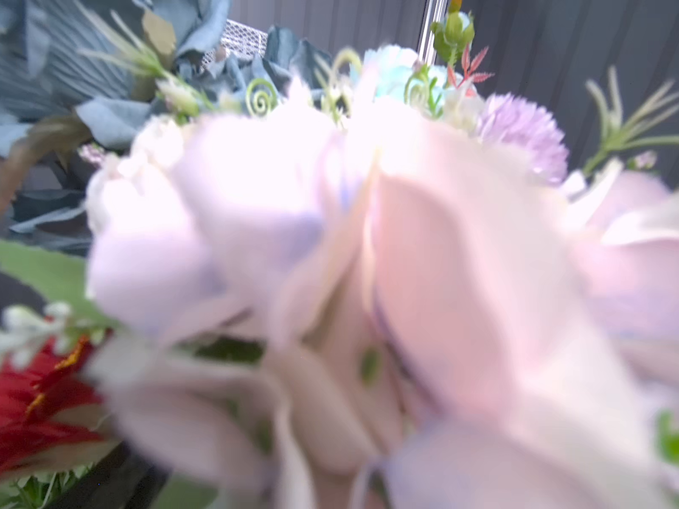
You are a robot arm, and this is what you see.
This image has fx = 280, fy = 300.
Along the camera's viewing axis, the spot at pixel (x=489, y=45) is 57.9 cm out.
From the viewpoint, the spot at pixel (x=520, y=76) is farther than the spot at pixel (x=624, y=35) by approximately 10.3 cm.
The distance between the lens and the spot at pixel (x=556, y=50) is 50.2 cm.
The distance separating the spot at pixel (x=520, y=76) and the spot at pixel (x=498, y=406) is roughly 66.6 cm.
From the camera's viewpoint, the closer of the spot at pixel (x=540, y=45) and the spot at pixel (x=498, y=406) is the spot at pixel (x=498, y=406).
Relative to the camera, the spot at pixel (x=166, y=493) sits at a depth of 5.2 cm.
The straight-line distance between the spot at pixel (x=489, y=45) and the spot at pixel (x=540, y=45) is 9.5 cm.
